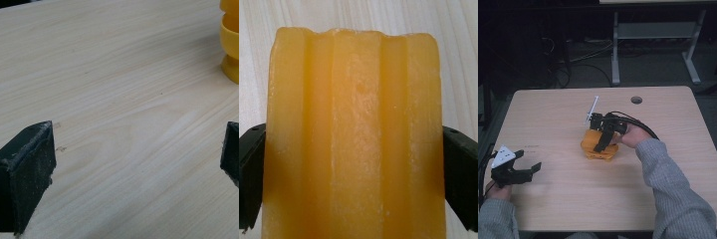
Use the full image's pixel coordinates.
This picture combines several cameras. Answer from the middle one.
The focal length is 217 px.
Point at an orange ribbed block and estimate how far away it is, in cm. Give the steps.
Position in the image: (356, 135)
Endpoints: (267, 133), (441, 133)
Size in the image = 441 - 267 = 174 px
Real size ≈ 6.4 cm
Distance = focal length · real size / size in the image = 217 · 6.4 / 174 = 8.0 cm
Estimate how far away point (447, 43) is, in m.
0.179
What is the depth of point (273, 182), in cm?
7.7
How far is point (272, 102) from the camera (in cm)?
8.0
